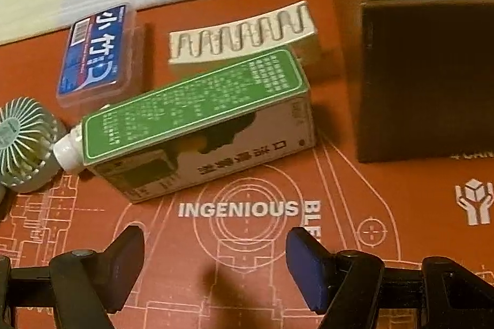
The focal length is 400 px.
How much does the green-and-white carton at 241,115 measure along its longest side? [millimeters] 112 millimeters
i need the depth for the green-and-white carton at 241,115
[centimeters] 18.2 centimeters
